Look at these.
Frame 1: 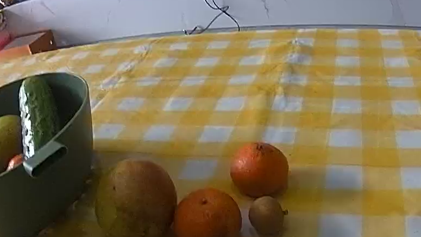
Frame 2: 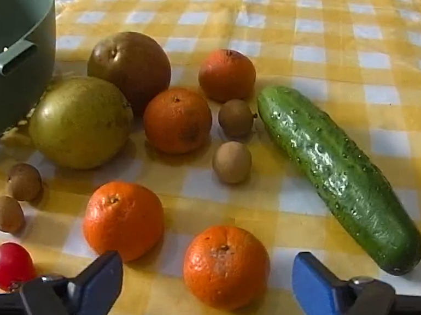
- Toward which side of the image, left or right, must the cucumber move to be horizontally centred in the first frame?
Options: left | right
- right
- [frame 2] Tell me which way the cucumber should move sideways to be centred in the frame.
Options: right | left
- left
